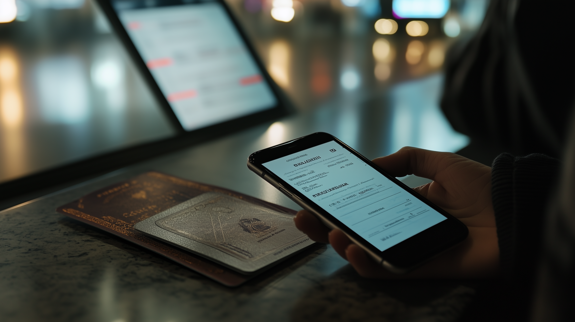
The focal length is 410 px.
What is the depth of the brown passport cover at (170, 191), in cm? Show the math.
Edges: (71, 202), (249, 279)
Physical size ≈ 22.4 cm
Size in pixels = √((249 − 71)² + (279 − 202)²) = 194 px
Distance = focal length × physical size / size in pixels = 410 × 22.4 / 194 = 47.3 cm
